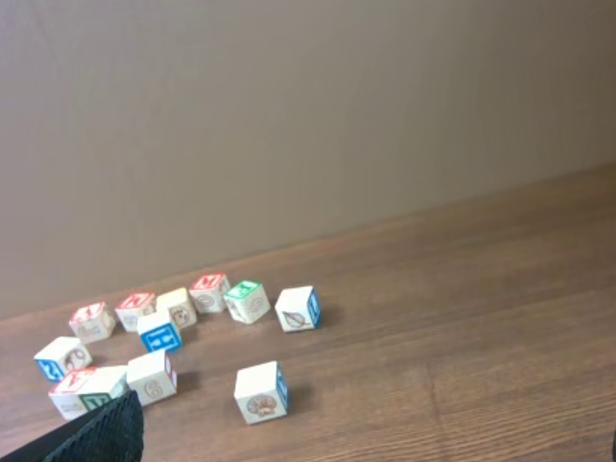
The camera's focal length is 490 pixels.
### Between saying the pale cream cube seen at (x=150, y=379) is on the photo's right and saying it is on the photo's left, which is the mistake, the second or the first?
The first

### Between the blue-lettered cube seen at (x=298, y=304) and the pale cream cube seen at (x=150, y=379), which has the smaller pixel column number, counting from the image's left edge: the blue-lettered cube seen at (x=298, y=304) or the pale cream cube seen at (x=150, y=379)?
The pale cream cube

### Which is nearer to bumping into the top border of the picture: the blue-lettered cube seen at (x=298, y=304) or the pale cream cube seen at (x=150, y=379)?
The blue-lettered cube

